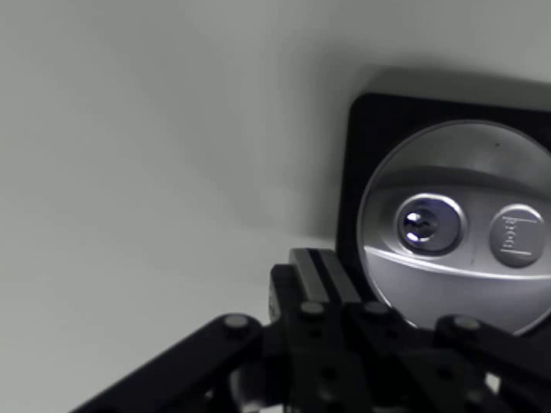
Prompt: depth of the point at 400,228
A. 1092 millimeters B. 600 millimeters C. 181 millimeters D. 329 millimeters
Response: C

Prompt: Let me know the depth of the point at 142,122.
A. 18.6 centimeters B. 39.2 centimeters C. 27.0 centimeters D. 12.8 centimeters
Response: A

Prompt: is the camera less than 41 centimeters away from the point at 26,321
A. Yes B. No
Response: A

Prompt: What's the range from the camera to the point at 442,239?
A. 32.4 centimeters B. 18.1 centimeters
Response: B

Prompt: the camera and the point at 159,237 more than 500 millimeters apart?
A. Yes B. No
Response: B

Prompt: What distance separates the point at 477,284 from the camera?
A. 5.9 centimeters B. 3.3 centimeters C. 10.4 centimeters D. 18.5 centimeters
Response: D

